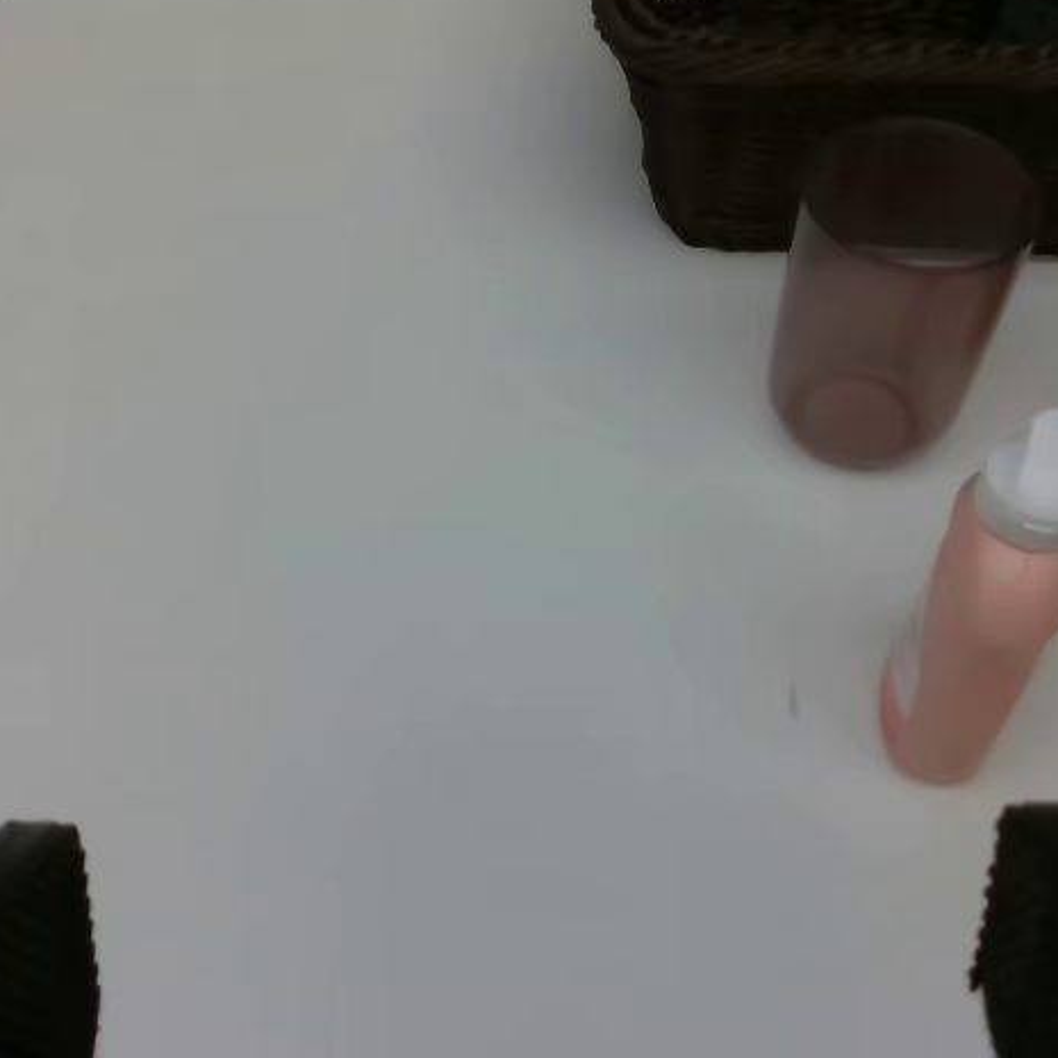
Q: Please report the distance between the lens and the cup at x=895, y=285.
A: It's roughly 395mm from the lens.
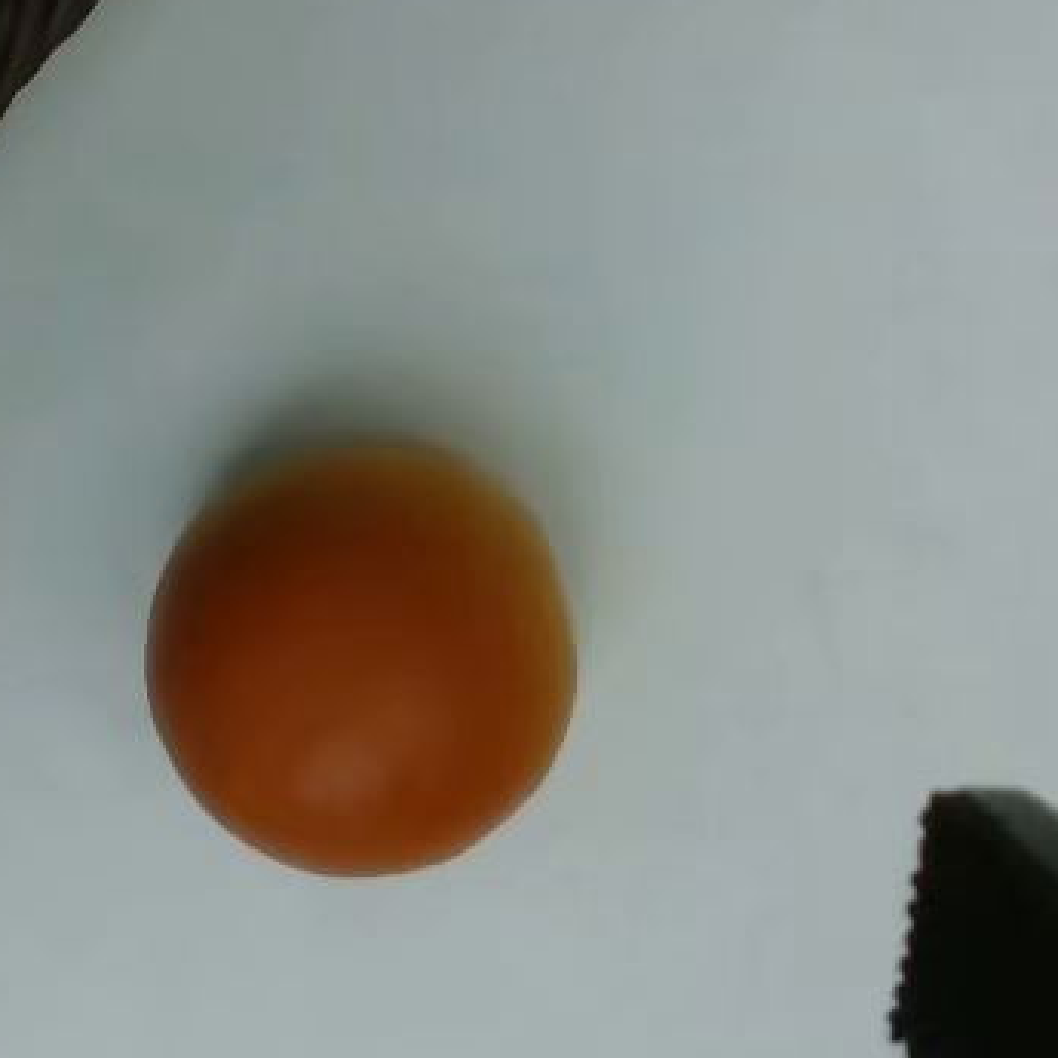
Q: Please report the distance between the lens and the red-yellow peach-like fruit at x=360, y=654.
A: It's roughly 268mm from the lens.
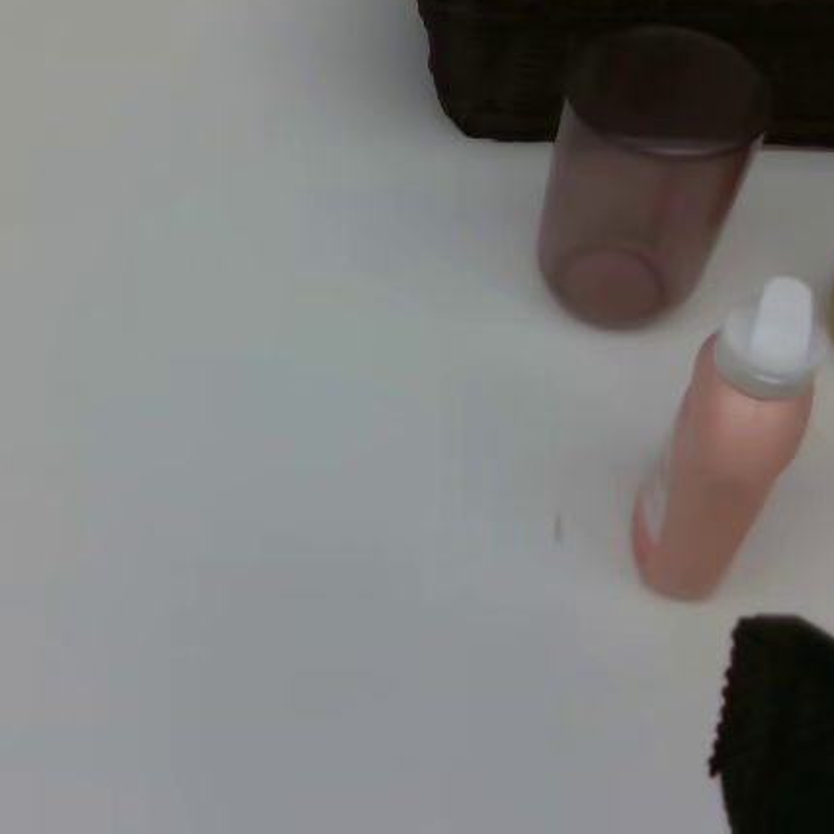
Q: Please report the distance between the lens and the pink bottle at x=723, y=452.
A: It's roughly 336mm from the lens.
